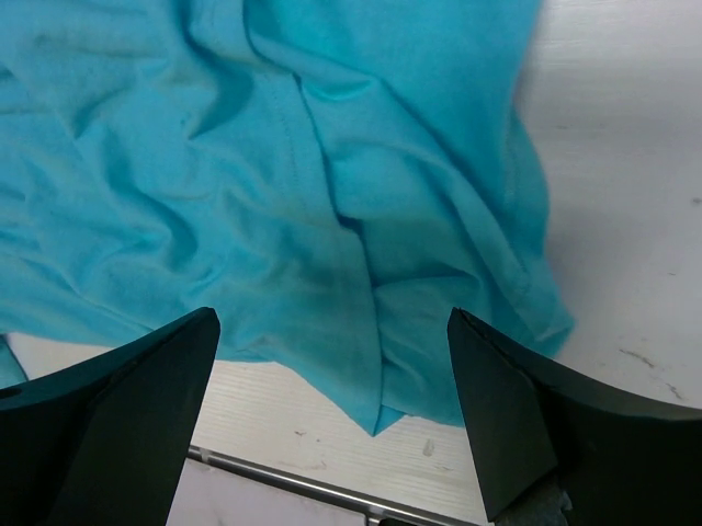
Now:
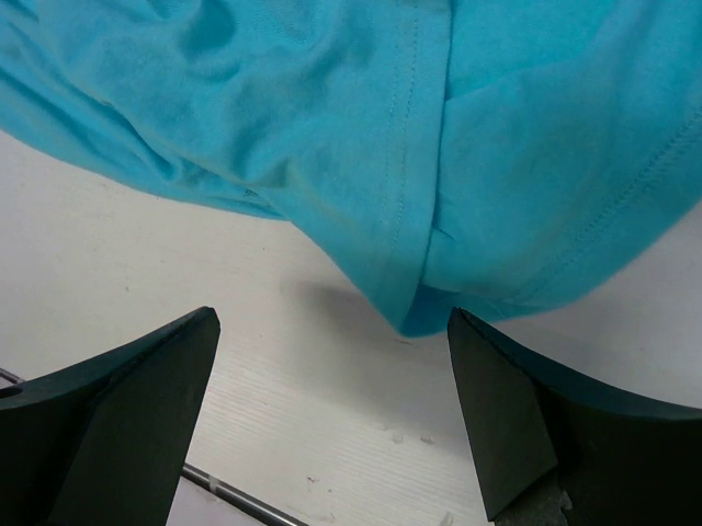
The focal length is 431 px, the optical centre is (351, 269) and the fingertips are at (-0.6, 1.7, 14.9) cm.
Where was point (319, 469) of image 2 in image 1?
[305, 422]
